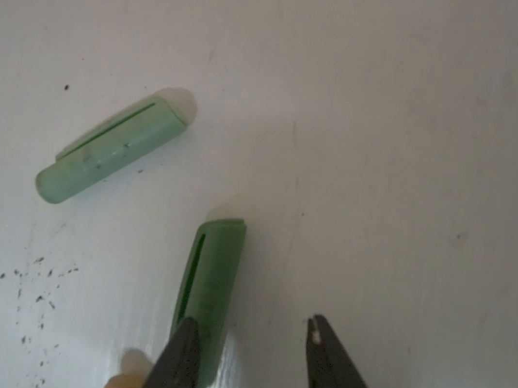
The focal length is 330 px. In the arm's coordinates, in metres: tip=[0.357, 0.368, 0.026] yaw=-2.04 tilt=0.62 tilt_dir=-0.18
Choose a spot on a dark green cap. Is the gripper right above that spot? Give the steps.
Dark green cap: pixel (213, 269)
Where the gripper would land: (259, 317)
Gap right in the picture ≈ -0.012 m
Gap up in the picture ≈ 0.017 m
Picture right, in the arm's axes = (cos(yaw), sin(yaw)) = (cos(-2.04), sin(-2.04)) = (-0.452, -0.892)
Picture up, in the arm's axes = (-sin(yaw), cos(yaw)) = (0.892, -0.452)
Move = gap right × picture right + gap up × picture up = -0.012 × (-0.452, -0.892) + 0.017 × (0.892, -0.452) = (0.021, 0.003) m
New position = tip + move = (0.357, 0.368) + (0.021, 0.003) = (0.378, 0.371) m
Length of the move = √(0.021² + 0.003²) = 0.021 m
Lined up (within 0.02 m)? 0.021 ≥ 0.02, so no
